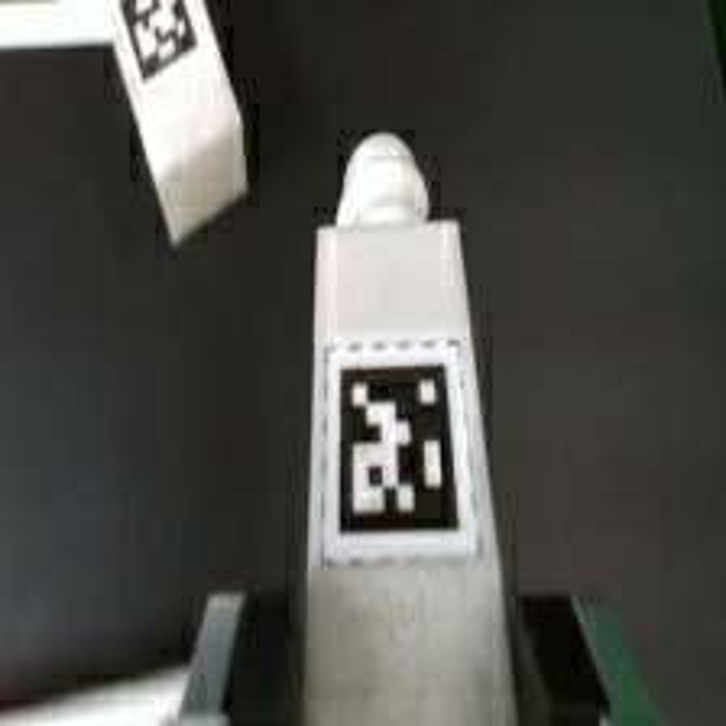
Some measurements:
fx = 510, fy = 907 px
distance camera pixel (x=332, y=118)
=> around 21.0 cm
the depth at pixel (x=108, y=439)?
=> around 17.8 cm
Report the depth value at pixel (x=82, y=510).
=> around 17.4 cm
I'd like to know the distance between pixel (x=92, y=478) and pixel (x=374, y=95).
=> around 13.5 cm
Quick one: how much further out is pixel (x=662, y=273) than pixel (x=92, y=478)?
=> around 4.8 cm
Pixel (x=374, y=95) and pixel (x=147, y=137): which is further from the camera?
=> pixel (x=374, y=95)
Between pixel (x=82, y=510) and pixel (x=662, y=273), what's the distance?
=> around 23.6 cm
